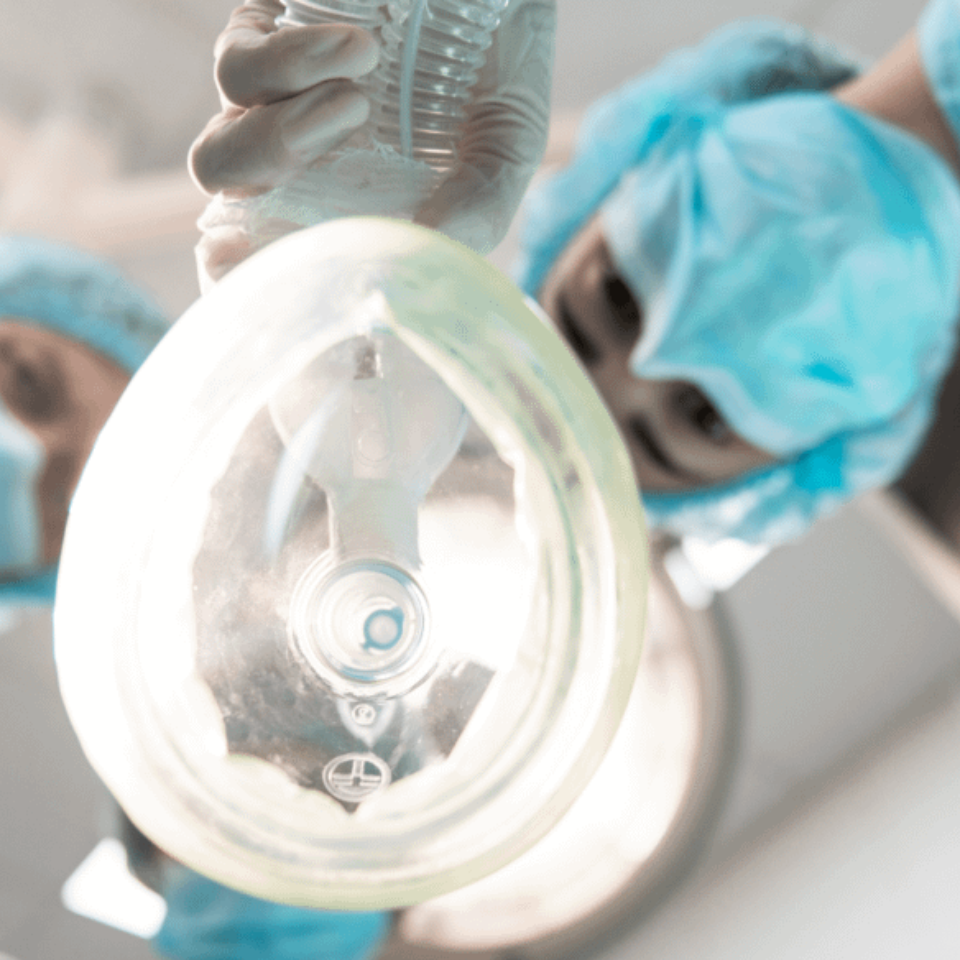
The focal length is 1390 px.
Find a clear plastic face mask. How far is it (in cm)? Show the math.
Location: (350, 574)
Edge pixels: (309, 900), (405, 226)
Apparent size = sqrt((405 - 309)^2 + (900 - 226)^2) = 681 px
Physical size: about 12.9 cm
Distance = focal length * physical size / apparent size = 1390 * 12.9 / 681 = 26.3 cm
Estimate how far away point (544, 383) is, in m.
0.257
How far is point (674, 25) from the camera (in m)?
0.888
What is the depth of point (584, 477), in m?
0.257
